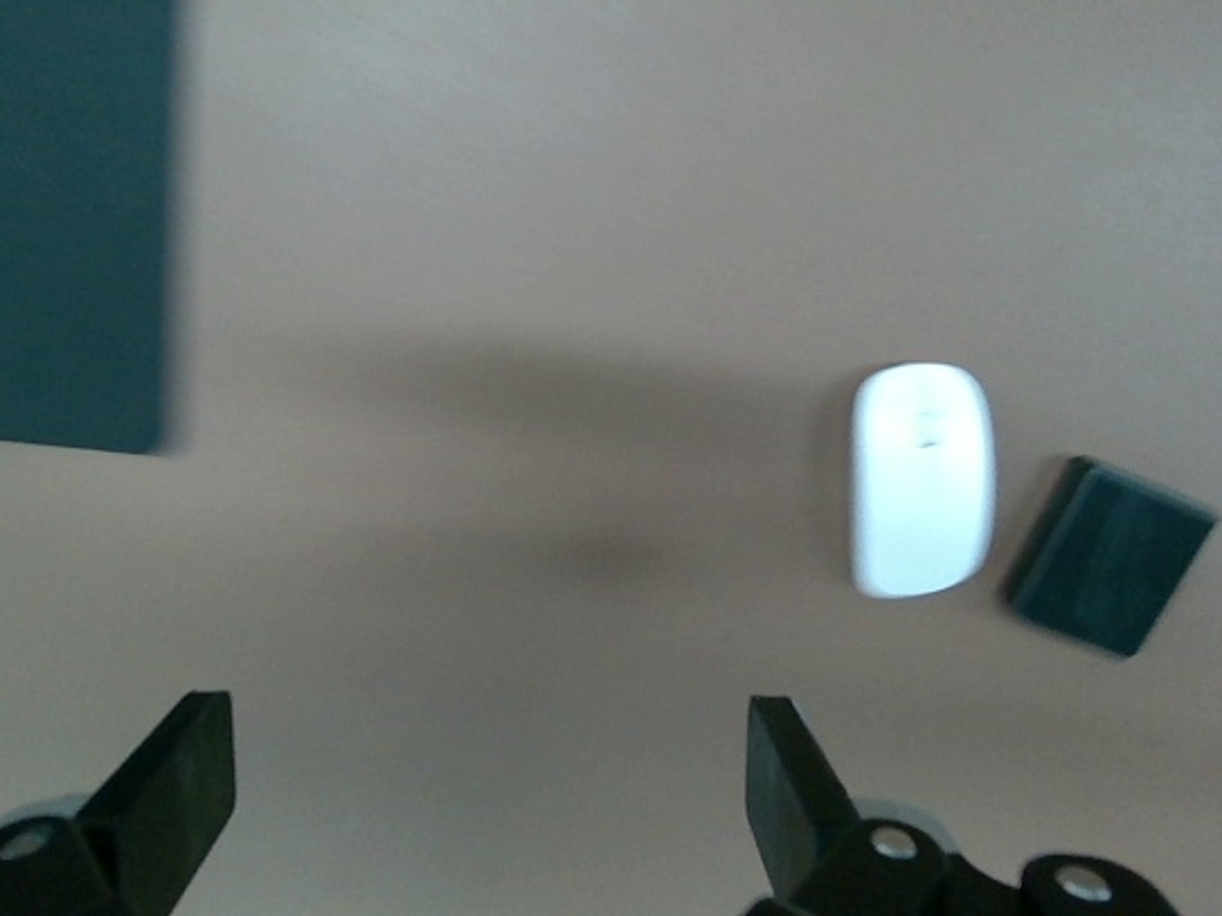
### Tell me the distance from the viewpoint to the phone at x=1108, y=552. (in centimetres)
42.0 centimetres

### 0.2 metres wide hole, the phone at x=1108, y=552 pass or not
Yes

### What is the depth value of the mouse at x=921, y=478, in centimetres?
38.6 centimetres

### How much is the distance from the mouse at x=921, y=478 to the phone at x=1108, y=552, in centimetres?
11.8 centimetres

